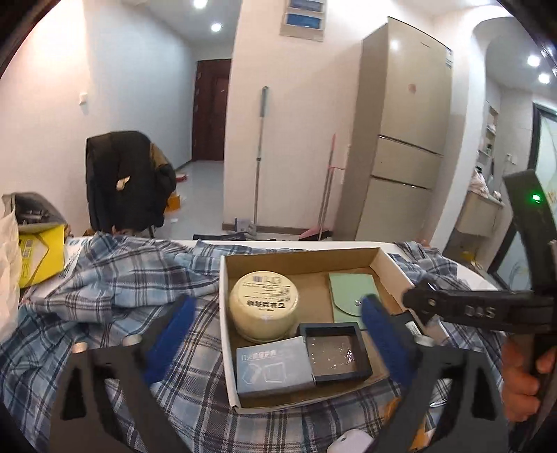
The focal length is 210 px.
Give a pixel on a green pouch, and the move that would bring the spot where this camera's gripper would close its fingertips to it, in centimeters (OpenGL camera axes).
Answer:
(348,293), offset (9.5, -4.3, -14.1)

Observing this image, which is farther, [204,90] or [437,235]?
[204,90]

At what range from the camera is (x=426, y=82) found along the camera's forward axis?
2.598ft

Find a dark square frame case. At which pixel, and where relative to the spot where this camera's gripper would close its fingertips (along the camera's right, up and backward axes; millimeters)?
(334,352), offset (61, -91, -69)

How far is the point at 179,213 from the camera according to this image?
2026mm

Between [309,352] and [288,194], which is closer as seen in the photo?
[309,352]

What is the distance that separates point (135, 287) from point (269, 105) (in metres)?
1.508

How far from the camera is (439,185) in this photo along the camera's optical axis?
1328mm

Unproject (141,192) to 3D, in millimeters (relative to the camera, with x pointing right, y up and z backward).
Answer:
(-840, 261, -1106)

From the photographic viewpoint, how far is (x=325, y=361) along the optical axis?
0.622ft

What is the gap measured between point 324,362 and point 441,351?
0.524 ft

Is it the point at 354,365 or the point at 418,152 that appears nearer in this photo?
the point at 354,365

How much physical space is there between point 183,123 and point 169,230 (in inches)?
103.58

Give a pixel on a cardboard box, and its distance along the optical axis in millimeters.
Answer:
[299,256], 287 millimeters

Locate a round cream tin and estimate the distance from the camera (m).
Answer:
(265, 303), 0.195 m

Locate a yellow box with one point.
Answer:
(38, 251)

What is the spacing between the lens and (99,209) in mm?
1026

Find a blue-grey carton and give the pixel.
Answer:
(272,366)

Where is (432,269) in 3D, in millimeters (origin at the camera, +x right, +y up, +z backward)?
(286, -64, -317)

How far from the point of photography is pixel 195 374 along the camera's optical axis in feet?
0.536

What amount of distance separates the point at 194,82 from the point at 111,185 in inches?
138.38

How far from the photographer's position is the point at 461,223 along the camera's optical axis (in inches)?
55.44

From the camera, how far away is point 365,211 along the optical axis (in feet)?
4.122
